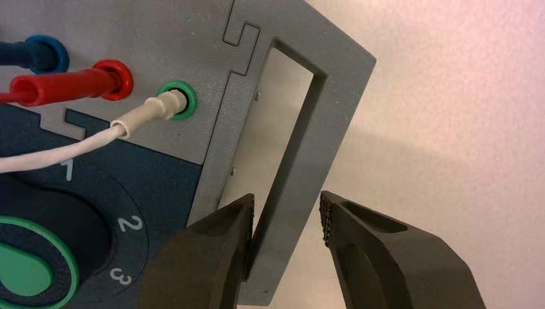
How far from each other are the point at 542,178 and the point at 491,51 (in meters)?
0.105

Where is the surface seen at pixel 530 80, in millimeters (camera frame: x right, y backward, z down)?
(172, -180, -48)

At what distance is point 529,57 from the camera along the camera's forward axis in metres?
0.177

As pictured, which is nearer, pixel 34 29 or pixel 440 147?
pixel 34 29

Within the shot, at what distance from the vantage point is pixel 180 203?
0.413 feet

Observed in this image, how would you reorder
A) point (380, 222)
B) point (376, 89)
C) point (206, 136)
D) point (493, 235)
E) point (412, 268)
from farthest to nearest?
point (493, 235), point (376, 89), point (206, 136), point (380, 222), point (412, 268)

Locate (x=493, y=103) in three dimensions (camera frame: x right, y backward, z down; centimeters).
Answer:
(15.2, -18.4, -3.3)

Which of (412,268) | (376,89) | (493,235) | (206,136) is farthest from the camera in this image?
(493,235)

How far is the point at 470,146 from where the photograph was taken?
0.636 ft

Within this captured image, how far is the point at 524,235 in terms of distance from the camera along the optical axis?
21.9cm

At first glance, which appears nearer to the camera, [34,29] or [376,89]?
[34,29]

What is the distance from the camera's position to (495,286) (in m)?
0.237

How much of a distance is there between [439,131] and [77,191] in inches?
8.67

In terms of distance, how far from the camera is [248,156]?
0.667ft

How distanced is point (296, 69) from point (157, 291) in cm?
15.5

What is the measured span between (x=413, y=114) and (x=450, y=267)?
0.140 m

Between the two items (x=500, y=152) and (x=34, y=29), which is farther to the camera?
(x=500, y=152)

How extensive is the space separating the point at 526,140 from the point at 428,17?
0.371 ft

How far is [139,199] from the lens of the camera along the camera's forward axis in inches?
4.93

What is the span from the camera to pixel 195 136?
0.118 meters

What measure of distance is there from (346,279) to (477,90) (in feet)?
0.527

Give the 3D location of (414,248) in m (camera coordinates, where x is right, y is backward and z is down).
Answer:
(0.040, -0.077, 0.027)

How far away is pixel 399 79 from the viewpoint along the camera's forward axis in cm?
18.3
